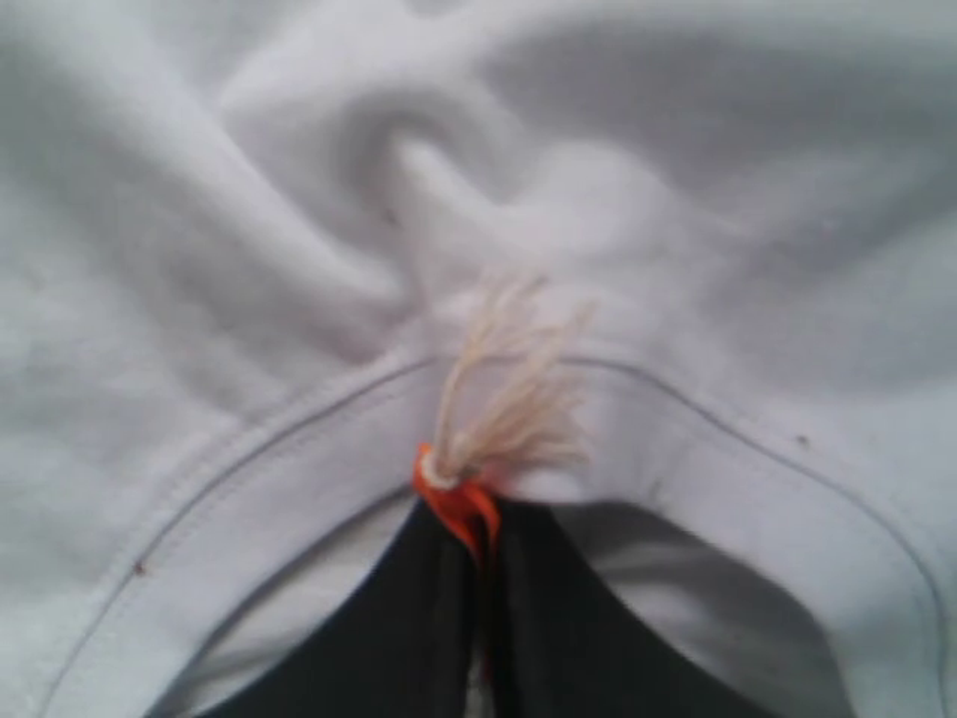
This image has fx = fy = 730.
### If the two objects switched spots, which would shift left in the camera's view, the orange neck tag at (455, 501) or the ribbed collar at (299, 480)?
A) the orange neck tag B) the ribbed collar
A) the orange neck tag

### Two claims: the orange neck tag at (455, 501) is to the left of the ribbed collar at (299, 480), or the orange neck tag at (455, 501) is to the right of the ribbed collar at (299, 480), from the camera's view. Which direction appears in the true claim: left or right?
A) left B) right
B) right

